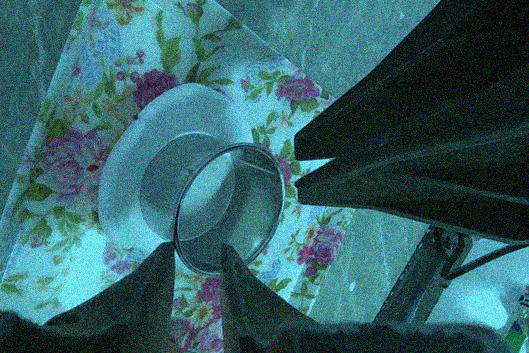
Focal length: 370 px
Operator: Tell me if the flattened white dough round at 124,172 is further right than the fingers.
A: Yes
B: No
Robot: B
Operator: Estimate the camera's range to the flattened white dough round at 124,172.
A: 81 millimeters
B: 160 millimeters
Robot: B
